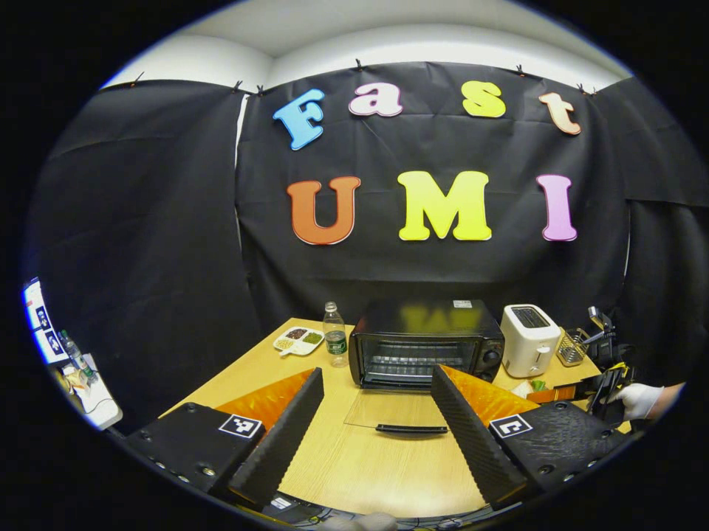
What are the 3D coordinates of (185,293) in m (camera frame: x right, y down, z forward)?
(-0.655, 0.116, 0.730)

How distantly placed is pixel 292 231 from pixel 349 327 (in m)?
0.476

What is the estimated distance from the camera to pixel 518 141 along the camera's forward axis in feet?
2.028

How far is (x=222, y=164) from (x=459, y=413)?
3.647 feet

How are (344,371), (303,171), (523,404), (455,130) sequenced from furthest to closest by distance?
(303,171) → (455,130) → (344,371) → (523,404)

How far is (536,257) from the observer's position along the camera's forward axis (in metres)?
0.671

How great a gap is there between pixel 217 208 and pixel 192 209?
0.119 metres

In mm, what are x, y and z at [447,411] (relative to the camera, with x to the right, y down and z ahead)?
(49, 92, 99)

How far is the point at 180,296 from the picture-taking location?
70.8 cm

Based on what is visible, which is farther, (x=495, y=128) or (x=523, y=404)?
(x=495, y=128)

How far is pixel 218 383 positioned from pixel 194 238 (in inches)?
23.35

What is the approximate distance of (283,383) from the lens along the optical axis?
0.369 feet

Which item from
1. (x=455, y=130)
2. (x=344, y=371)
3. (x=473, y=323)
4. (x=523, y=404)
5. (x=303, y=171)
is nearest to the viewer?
(x=523, y=404)

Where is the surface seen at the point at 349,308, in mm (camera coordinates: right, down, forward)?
(-21, 190, 903)

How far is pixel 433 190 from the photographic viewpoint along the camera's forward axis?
765 mm

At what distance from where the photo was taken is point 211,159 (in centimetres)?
75.6

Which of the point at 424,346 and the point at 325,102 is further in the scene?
the point at 325,102

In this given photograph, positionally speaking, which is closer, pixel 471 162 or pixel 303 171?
pixel 471 162

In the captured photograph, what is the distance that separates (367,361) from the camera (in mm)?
516

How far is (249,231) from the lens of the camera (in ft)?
3.075

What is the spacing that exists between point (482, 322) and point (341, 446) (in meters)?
0.420

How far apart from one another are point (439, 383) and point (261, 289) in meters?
1.005

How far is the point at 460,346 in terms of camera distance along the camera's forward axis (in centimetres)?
55.5
